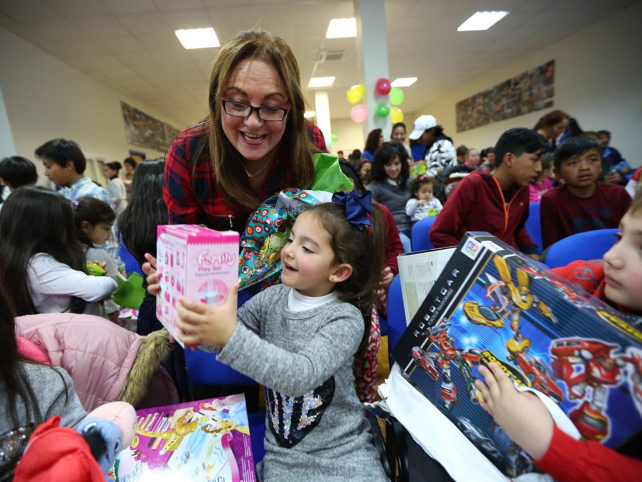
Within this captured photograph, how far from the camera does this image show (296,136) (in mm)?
1114

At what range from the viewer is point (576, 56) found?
686cm

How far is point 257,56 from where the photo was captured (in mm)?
943

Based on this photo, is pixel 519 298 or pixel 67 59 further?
pixel 67 59

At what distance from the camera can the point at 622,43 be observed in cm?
603

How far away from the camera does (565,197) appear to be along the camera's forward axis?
6.88 ft

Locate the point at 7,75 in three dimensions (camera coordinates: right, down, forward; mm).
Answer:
(-4241, -2230, 4202)

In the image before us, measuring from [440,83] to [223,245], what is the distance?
1100 centimetres

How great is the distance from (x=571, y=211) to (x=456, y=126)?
10.4 metres

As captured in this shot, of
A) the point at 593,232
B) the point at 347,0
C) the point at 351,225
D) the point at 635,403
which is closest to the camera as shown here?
the point at 635,403

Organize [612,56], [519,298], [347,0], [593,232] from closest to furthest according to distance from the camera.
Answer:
[519,298]
[593,232]
[347,0]
[612,56]

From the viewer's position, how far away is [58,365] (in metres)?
0.87

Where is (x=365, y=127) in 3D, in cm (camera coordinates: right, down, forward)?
(73, -189, 542)

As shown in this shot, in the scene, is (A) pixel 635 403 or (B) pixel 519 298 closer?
(A) pixel 635 403

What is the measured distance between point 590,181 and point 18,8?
20.1 feet

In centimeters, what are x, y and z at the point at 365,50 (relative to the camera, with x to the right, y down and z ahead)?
(63, -276, 473)

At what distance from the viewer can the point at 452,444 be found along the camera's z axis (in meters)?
0.76

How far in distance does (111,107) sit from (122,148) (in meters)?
0.92

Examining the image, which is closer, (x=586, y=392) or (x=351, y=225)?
(x=586, y=392)

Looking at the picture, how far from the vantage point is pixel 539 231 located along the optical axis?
235 centimetres

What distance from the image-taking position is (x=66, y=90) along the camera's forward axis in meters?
5.43

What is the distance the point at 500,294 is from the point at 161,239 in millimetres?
733

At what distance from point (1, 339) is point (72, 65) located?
7.00m
